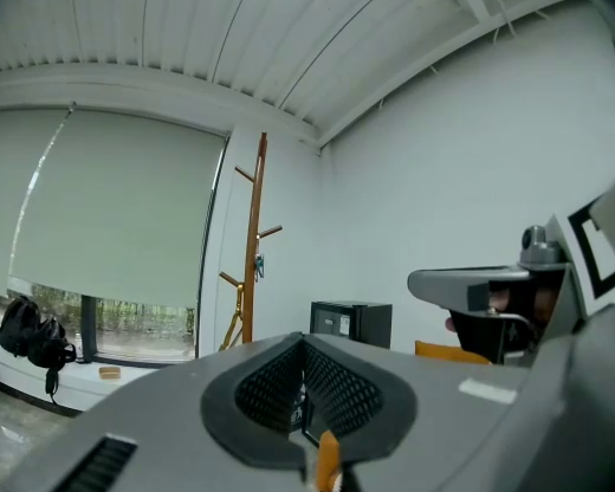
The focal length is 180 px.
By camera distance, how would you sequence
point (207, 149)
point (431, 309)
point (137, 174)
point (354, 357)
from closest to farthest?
1. point (354, 357)
2. point (431, 309)
3. point (137, 174)
4. point (207, 149)

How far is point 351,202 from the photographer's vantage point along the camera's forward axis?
156.9 cm

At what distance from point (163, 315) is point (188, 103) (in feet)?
6.284

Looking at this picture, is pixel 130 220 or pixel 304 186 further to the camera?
pixel 304 186

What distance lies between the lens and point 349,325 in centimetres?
90.9

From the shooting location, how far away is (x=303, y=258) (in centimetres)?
159.1

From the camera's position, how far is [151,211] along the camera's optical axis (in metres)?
1.102

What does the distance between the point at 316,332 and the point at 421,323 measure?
2.186 ft

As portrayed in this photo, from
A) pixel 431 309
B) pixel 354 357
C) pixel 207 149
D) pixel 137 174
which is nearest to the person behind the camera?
pixel 354 357

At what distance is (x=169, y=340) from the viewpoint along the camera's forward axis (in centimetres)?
113.2

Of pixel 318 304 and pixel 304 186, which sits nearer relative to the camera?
pixel 318 304

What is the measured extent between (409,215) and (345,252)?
0.603 m

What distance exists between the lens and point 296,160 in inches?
69.43

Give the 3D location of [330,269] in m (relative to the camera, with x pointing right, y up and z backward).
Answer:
(0.214, -0.213, -1.635)

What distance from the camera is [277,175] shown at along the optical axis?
5.239 ft

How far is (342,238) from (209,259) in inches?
43.67

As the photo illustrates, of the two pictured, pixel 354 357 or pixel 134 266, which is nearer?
pixel 354 357

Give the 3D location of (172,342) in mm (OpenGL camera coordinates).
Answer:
(-1111, -812, -1138)

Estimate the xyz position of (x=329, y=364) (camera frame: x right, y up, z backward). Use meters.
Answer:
(0.012, -0.059, -0.079)

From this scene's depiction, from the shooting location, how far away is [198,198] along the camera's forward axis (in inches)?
52.84

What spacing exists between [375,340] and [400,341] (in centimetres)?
22.5

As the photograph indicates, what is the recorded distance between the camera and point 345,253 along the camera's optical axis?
1.533m

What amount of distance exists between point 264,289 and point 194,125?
1.712 meters
